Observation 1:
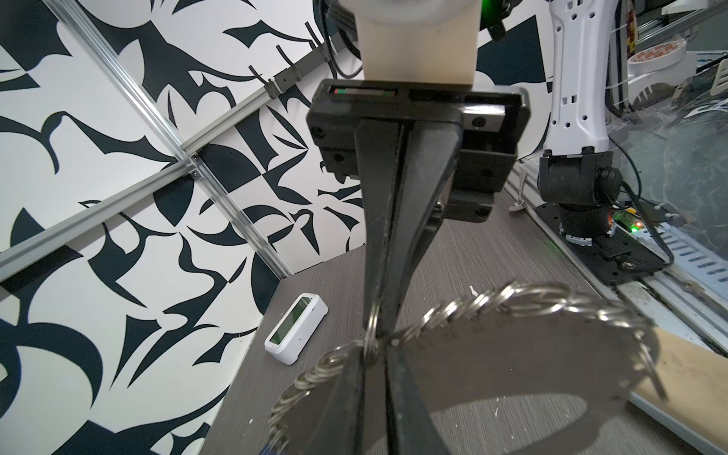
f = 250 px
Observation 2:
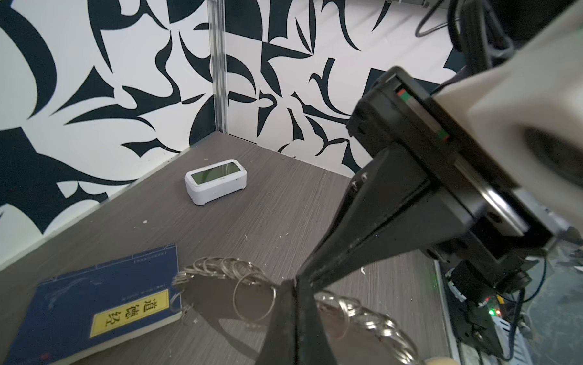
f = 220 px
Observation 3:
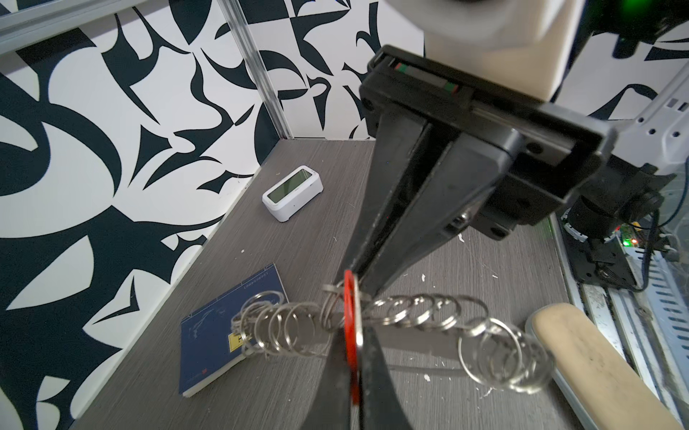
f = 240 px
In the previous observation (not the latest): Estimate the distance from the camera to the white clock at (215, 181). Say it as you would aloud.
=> five hundred nine millimetres
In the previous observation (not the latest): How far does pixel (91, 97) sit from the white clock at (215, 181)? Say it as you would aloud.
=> two hundred eighty-one millimetres
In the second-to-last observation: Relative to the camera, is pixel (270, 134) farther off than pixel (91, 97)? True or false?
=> true
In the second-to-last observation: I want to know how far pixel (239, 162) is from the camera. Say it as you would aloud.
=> six hundred sixty-two millimetres
